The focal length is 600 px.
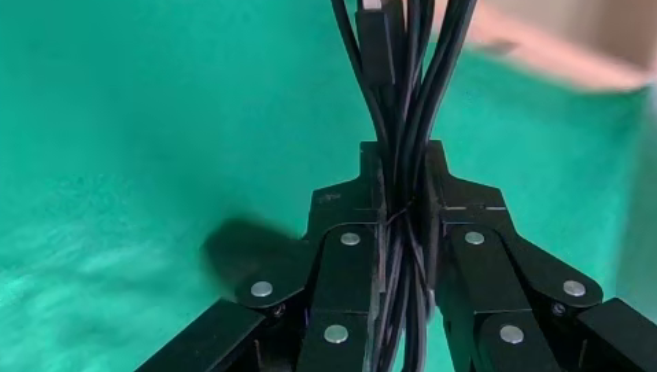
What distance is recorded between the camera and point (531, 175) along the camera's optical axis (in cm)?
38.7

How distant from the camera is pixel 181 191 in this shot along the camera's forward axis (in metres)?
0.351

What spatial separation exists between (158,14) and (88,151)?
86 mm

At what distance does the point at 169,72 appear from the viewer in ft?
1.129

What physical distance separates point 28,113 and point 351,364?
30.0cm

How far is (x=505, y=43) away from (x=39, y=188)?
277 mm

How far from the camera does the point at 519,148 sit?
38.3 cm

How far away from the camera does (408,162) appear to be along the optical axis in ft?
0.463

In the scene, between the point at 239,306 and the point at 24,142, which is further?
the point at 24,142

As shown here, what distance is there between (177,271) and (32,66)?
0.136m

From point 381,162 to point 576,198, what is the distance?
29.8 centimetres

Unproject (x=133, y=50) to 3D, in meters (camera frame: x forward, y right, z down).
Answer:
(0.338, -0.108, -0.076)

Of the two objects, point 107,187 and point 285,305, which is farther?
point 107,187

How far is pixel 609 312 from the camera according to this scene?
9.3 cm

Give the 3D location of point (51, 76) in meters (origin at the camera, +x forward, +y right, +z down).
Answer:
(0.328, -0.148, -0.059)

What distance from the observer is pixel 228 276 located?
0.360 metres

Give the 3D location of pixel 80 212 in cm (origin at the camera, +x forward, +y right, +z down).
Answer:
(33.7, -13.5, 1.4)

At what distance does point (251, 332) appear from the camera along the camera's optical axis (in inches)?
3.73

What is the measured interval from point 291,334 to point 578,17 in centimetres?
35.8

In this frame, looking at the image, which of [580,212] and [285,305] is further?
[580,212]

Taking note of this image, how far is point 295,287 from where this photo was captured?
0.104m
